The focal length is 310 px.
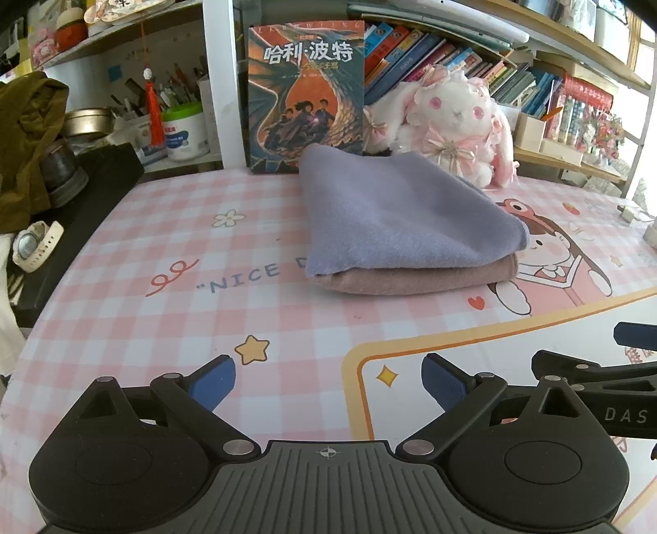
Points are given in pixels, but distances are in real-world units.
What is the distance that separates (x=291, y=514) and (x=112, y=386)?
0.231 ft

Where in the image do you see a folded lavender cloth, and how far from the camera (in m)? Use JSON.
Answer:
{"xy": [394, 218], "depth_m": 0.241}

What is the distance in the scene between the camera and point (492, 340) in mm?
218

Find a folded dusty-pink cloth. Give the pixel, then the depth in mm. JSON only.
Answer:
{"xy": [415, 281], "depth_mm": 239}

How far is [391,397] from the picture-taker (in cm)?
18.8

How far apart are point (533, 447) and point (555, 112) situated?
2.116 ft

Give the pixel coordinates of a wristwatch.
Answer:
(35,247)

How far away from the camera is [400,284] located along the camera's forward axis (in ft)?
0.78

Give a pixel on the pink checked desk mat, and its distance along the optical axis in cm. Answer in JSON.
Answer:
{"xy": [164, 312], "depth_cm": 23.8}

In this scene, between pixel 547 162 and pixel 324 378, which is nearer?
pixel 324 378

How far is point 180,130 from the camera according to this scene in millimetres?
444

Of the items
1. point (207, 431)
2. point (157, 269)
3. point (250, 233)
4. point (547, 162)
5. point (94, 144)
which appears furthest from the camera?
point (547, 162)

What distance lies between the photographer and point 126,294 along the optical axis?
253 mm

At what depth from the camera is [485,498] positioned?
0.133 ft

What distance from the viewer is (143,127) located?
19.44 inches

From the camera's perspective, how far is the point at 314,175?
0.30 meters

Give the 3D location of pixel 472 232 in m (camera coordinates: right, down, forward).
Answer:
(0.119, -0.043, 0.235)

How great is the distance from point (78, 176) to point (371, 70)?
0.49m

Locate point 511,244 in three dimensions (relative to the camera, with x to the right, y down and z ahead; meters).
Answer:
(0.151, -0.032, 0.222)

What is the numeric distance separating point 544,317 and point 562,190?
0.40 metres

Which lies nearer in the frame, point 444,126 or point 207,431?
point 207,431

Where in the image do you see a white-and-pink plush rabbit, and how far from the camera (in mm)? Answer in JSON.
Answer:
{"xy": [448, 123], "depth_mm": 359}

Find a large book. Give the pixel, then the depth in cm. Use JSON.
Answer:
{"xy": [306, 95], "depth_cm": 36.2}
